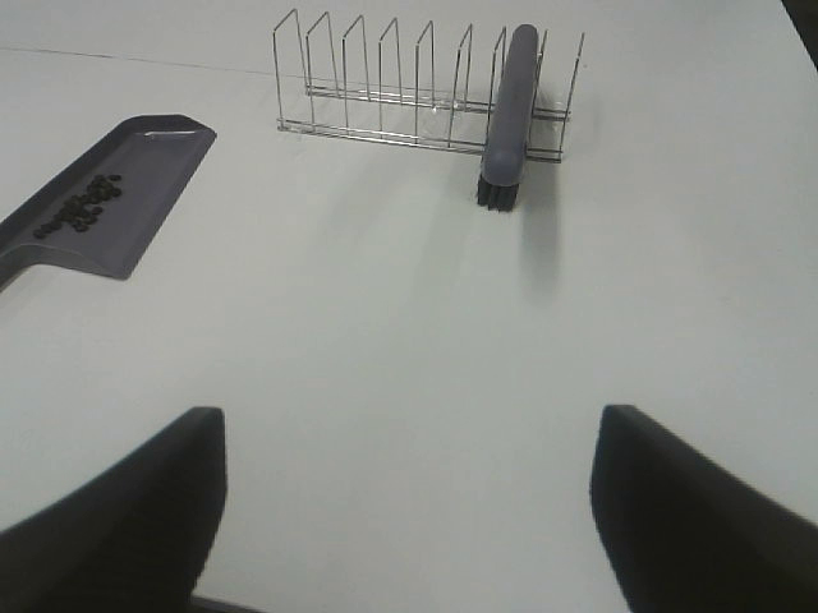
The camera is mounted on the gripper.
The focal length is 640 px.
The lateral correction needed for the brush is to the right.
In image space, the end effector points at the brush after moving up.
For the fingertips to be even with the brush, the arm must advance 414 mm.
